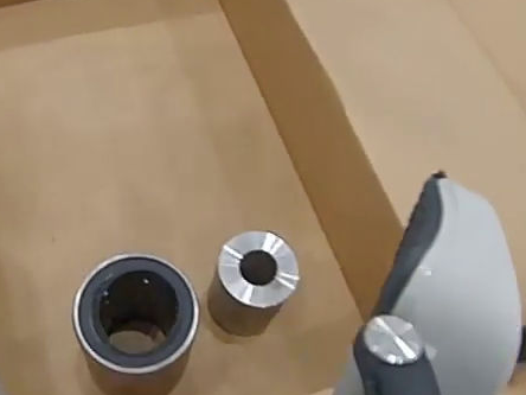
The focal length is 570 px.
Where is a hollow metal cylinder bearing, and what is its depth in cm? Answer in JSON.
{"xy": [136, 306], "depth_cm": 26.3}
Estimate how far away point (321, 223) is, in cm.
33.2
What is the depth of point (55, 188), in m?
0.333
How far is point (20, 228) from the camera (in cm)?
31.9
